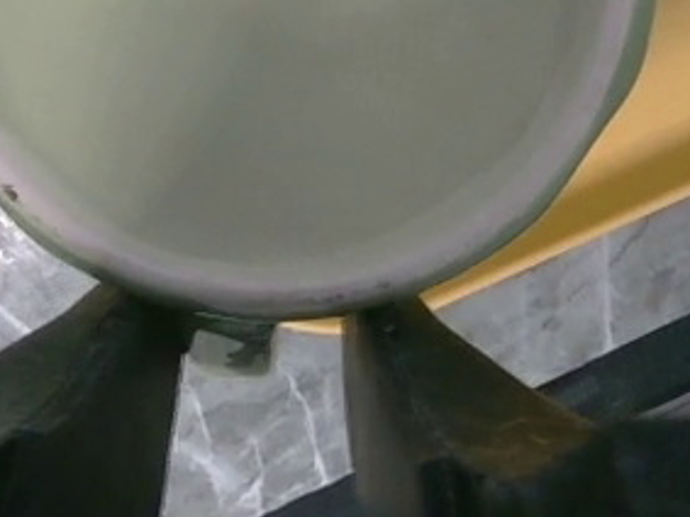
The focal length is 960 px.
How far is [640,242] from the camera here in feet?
0.685

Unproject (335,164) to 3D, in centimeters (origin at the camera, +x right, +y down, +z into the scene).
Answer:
(-0.1, -0.9, 9.5)

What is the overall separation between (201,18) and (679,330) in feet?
0.545

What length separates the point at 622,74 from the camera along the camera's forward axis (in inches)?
3.70

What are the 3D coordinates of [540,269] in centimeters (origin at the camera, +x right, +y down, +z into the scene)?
(4.2, 0.2, 21.1)

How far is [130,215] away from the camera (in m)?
0.098

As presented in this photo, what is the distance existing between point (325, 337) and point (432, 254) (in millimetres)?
120

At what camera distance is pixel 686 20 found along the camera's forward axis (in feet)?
0.594

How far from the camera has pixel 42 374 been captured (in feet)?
0.301

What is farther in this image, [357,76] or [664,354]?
[664,354]

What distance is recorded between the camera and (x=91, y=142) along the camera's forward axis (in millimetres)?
94

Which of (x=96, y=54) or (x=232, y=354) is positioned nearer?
(x=96, y=54)

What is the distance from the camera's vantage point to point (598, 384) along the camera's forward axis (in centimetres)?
23.0

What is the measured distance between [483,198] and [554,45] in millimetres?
17

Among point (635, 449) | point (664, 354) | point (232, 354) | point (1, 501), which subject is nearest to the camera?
point (635, 449)

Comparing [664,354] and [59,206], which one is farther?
[664,354]

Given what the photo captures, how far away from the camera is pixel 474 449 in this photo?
0.241ft

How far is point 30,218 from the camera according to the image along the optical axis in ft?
0.322

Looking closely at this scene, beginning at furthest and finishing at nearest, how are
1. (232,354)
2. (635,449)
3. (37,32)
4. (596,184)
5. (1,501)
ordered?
(596,184), (232,354), (37,32), (1,501), (635,449)

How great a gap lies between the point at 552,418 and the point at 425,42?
1.40 inches

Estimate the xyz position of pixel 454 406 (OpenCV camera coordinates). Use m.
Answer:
(0.009, 0.013, 0.086)

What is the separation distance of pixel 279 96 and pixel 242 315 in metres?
0.026

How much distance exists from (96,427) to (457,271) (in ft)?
0.136
